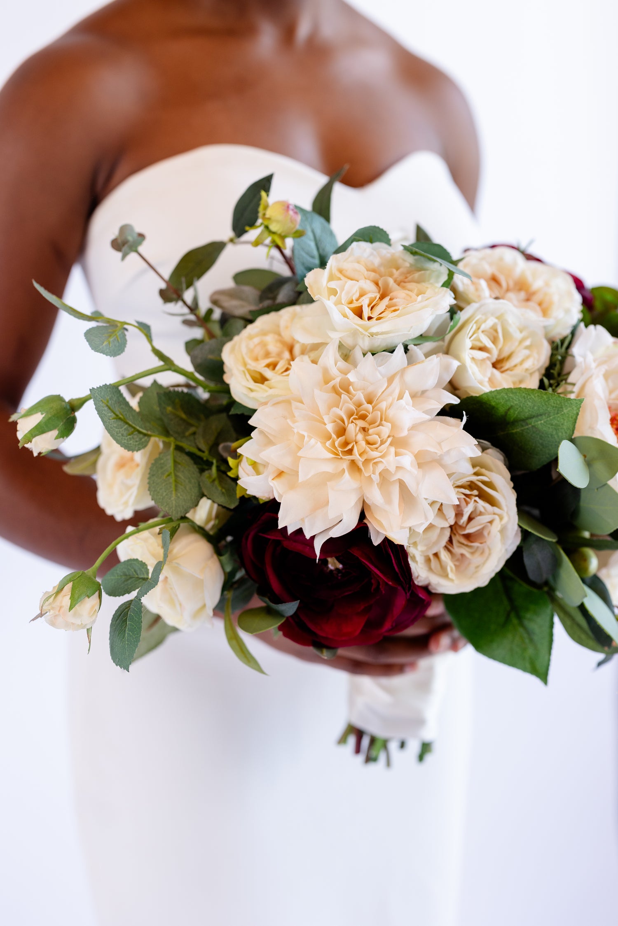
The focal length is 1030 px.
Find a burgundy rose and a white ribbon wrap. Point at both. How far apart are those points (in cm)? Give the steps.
Burgundy rose: at (333, 582), depth ≈ 56.8 cm
White ribbon wrap: at (400, 701), depth ≈ 83.2 cm
Difference in the image plane ≈ 14.0 cm
Depth difference = 83.2 - 56.8 = 26.4 cm
Distance = sqrt(difference in the image plane^2 + depth difference^2) = sqrt(14.0^2 + 26.4^2) = 29.9 cm
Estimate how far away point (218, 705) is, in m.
0.857
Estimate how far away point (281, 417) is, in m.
0.524
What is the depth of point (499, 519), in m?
0.558
